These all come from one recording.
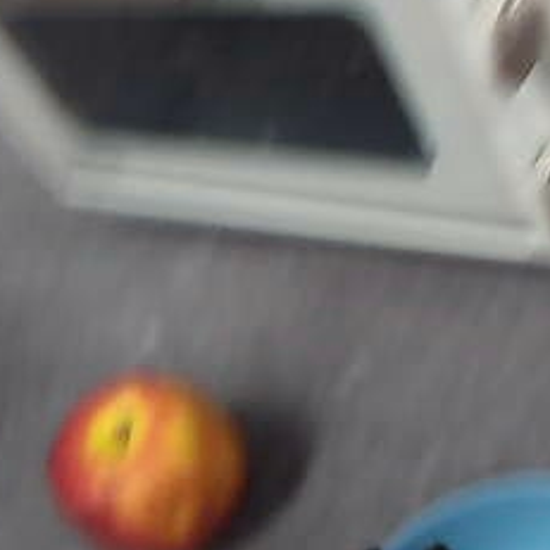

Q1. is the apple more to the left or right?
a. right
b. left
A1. b

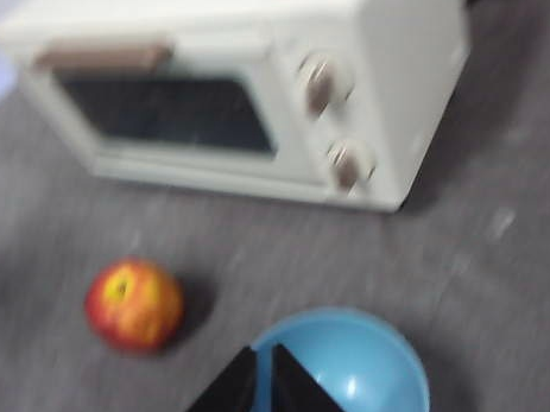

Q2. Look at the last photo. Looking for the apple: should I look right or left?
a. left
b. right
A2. a

